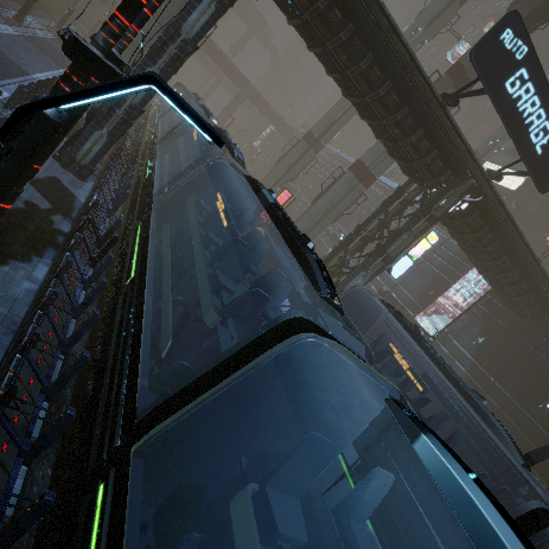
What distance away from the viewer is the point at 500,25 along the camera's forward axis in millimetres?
12567

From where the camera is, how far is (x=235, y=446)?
509 centimetres

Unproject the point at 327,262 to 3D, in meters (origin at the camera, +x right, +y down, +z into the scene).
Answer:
(3.12, -0.75, 22.43)

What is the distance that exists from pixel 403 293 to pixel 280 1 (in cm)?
2637

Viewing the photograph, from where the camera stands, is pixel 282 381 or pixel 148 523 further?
pixel 148 523

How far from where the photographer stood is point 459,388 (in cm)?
1036

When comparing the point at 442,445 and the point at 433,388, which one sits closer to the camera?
the point at 442,445

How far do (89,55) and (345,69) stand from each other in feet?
39.6

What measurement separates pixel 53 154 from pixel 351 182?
19.9 meters

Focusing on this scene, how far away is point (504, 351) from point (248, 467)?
27276 mm

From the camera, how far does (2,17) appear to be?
2278 centimetres

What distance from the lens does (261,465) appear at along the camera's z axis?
5.44 meters

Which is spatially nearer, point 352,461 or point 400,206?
point 352,461

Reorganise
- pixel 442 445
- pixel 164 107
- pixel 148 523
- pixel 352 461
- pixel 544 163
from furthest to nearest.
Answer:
pixel 164 107 → pixel 544 163 → pixel 352 461 → pixel 148 523 → pixel 442 445

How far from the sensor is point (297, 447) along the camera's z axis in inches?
151

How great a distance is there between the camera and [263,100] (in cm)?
6864

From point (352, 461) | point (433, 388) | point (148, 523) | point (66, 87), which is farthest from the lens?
point (433, 388)

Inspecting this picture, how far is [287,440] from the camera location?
530 cm

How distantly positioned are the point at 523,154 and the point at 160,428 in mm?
17179

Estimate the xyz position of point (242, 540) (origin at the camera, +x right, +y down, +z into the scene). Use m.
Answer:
(-0.28, 2.24, 3.34)

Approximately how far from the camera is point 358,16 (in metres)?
13.3

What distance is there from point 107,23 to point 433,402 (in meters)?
29.3

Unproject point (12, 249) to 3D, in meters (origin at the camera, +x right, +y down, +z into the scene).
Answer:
(-6.21, -0.60, 8.81)
